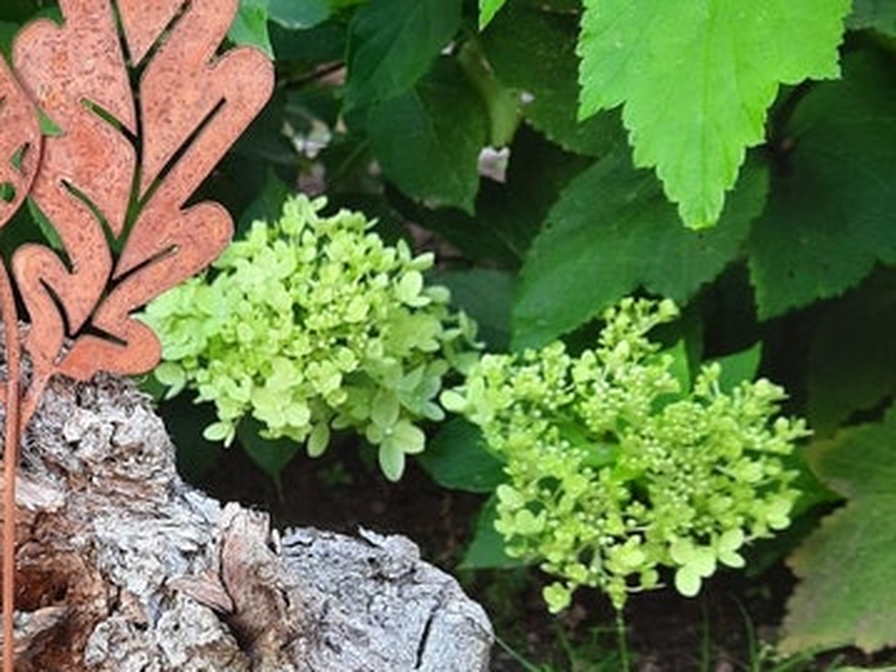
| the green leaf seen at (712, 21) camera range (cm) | 85.9 |
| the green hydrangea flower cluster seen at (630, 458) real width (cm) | 13.1 |
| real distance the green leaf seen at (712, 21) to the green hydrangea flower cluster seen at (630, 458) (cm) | 16.5 |
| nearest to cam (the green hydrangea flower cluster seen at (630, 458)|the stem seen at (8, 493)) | stem |
